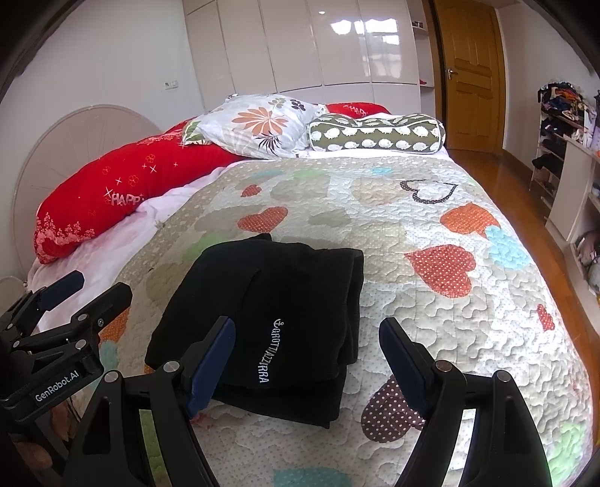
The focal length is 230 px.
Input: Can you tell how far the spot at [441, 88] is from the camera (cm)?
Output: 169 cm
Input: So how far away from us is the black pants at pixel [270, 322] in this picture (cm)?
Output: 20 cm
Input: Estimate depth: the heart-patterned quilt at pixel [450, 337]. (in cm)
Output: 18 cm
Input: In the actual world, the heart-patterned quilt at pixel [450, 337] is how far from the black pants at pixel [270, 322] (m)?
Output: 0.17 m
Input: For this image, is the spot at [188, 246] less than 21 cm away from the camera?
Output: No
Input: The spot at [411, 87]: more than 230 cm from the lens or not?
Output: No
